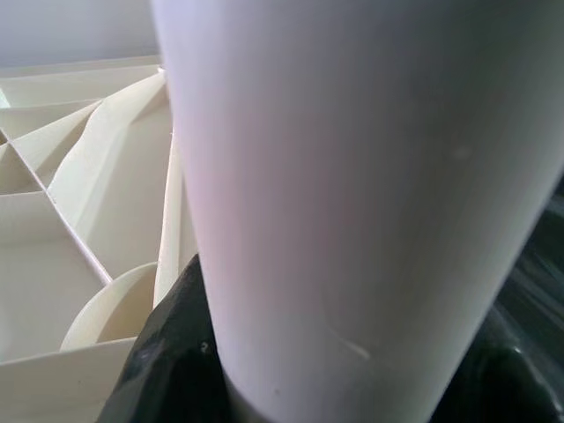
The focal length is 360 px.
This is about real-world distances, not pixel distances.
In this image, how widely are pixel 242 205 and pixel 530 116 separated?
40 mm

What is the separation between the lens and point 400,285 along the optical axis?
0.177 feet

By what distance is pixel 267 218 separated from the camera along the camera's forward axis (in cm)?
5.2

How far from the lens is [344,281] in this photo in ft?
0.177

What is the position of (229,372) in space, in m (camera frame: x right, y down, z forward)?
(-0.009, 0.029, 0.061)

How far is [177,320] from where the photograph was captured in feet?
0.205

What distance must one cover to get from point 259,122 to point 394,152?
0.018m

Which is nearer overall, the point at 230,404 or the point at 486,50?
the point at 486,50

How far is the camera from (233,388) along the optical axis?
6.2 centimetres

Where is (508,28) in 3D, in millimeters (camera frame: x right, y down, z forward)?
(25, -20, 38)

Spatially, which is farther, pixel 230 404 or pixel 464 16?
pixel 230 404

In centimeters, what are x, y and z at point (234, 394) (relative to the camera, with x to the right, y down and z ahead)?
(-0.8, 3.3, 6.2)

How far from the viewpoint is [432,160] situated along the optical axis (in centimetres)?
4.5

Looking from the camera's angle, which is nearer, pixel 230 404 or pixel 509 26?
pixel 509 26

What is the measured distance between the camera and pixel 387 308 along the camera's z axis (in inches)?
2.20

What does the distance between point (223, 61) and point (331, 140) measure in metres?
0.017

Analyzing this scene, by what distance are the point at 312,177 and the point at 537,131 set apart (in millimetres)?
30

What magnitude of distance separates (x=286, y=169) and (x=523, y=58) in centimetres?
3.1

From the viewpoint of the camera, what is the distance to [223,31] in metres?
0.044

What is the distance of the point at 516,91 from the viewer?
0.138ft

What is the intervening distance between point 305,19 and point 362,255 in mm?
32
